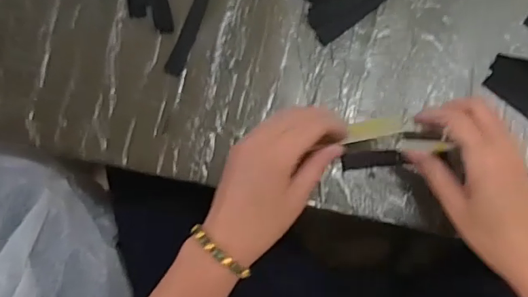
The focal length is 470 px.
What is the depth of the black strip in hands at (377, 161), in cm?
41.2
